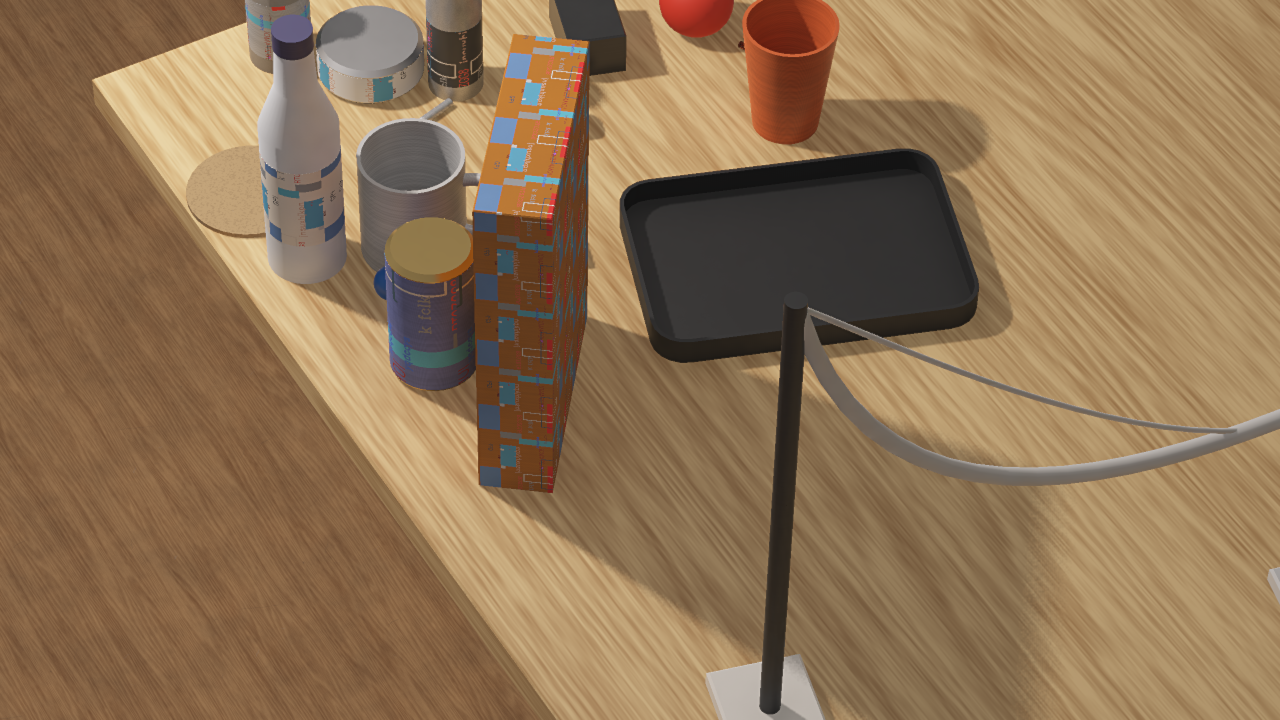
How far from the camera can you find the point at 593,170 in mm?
2988

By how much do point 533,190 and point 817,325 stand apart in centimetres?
35.0

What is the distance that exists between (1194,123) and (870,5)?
284 mm

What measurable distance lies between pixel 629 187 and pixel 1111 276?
37.3cm

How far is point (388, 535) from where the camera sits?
153.30 inches

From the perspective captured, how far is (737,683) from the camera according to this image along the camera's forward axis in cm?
262.5

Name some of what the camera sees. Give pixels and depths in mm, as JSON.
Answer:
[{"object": "can", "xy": [431, 303], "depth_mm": 2754}, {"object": "mug", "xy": [409, 180], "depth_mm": 2932}]

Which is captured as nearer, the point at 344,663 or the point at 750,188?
the point at 750,188

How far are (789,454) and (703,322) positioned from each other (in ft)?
1.543

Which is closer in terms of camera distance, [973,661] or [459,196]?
[973,661]

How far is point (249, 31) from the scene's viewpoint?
3.042m

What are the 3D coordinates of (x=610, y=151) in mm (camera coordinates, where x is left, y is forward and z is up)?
(23, 3003, 163)

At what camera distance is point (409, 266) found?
274.3 centimetres

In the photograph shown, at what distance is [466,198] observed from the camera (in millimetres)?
2965

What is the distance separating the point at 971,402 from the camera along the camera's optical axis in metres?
2.827

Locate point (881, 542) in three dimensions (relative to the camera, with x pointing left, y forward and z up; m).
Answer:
(-0.172, 2.733, -0.130)

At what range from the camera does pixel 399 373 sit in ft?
9.263

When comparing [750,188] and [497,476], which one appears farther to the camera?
[750,188]
